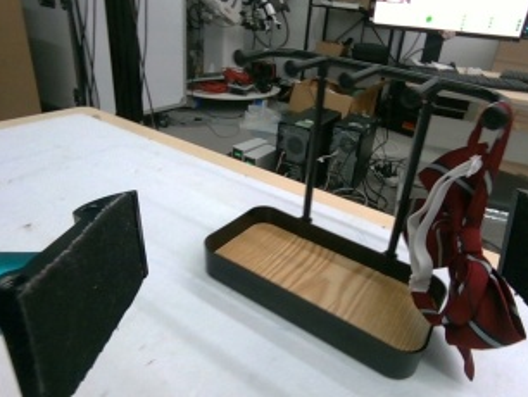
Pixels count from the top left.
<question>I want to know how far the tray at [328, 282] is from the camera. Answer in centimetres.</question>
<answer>33.2 centimetres.</answer>
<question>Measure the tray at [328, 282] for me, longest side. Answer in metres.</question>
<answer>0.201 metres.</answer>
